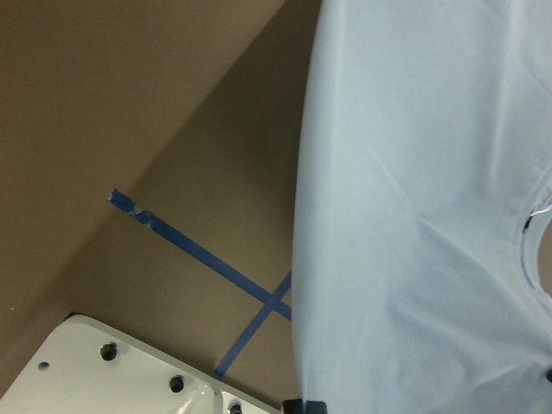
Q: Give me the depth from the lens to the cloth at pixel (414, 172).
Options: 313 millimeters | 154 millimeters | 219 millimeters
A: 313 millimeters
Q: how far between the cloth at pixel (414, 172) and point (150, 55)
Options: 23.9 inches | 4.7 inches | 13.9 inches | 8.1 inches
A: 8.1 inches
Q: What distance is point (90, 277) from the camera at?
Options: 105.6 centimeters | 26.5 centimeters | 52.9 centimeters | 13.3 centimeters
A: 26.5 centimeters
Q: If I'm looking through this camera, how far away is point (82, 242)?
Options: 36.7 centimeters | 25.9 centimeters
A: 25.9 centimeters
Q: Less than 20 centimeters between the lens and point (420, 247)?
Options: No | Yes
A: No
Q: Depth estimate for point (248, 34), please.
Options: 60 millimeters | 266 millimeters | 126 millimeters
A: 266 millimeters
